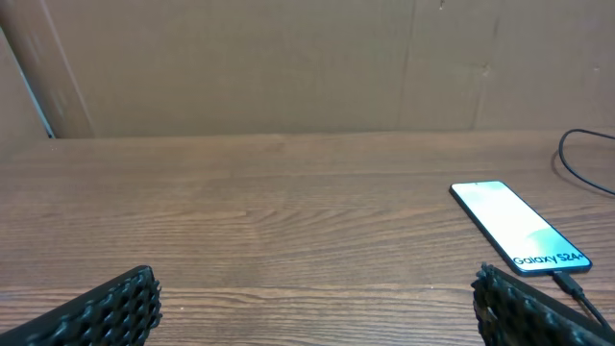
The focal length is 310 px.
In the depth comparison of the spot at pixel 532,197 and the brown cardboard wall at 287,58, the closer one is the spot at pixel 532,197.
